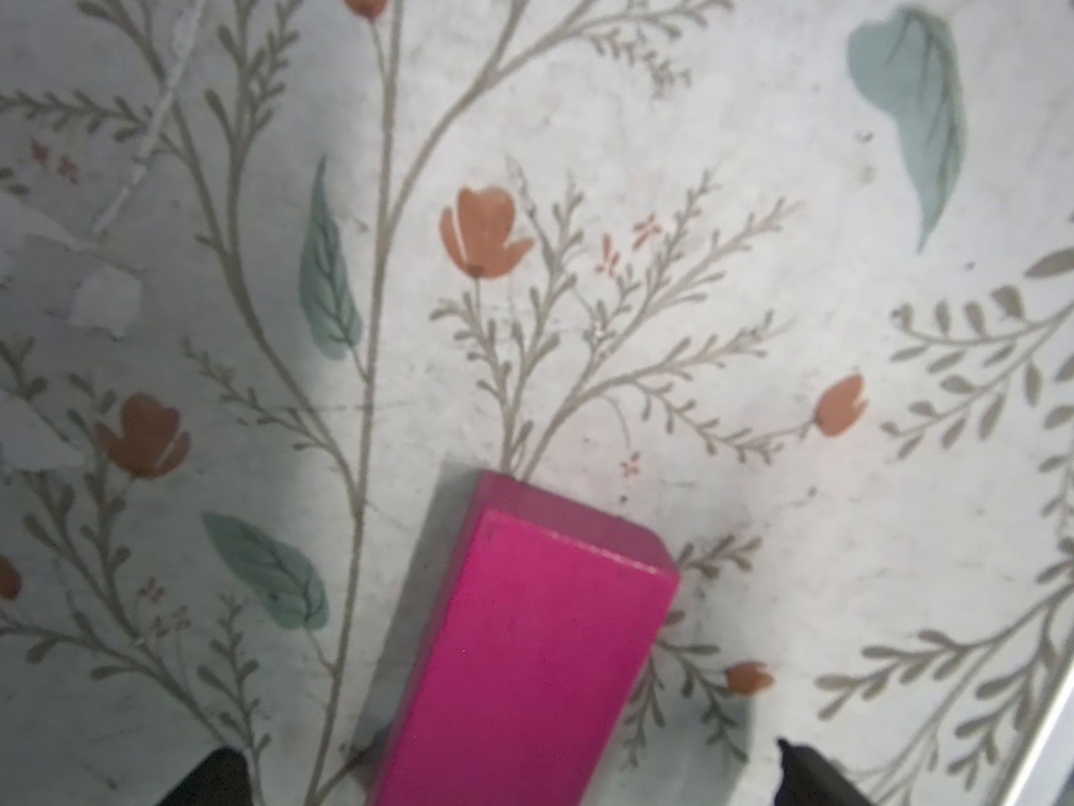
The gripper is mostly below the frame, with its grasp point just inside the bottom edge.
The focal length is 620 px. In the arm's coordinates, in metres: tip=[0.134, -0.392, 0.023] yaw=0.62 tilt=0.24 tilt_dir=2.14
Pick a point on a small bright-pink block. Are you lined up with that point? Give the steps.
Small bright-pink block: at (560, 578)
Going straight down, the gripper lands at: (508, 777)
Gap right in the image ≈ 0.007 m
Gap up in the image ≈ 0.033 m
Image right, in the arm's axes = (cos(yaw), sin(yaw)) = (cos(0.62), sin(0.62)) = (0.814, 0.581)
Image up, in the arm's axes = (-sin(yaw), cos(yaw)) = (-0.581, 0.814)
Move = gap right * image right + gap up * image up = 0.007 * (0.814, 0.581) + 0.033 * (-0.581, 0.814) = (-0.013, 0.031) m
Goal = tip + move = (0.134, -0.392) + (-0.013, 0.031) = (0.121, -0.361) m
Length of the move = sqrt((-0.013)^2 + 0.031^2) = 0.034 m
Lined up (within 0.02 m)? 0.034 >= 0.02, so no
